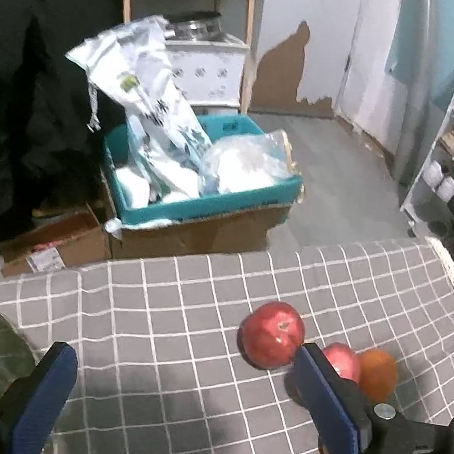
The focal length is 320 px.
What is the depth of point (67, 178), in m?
0.632
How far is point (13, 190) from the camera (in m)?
0.561
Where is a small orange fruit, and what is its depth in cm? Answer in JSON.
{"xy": [379, 371], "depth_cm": 28.0}
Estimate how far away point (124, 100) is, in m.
0.448
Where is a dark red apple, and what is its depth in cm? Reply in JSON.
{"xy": [273, 331], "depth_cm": 29.8}
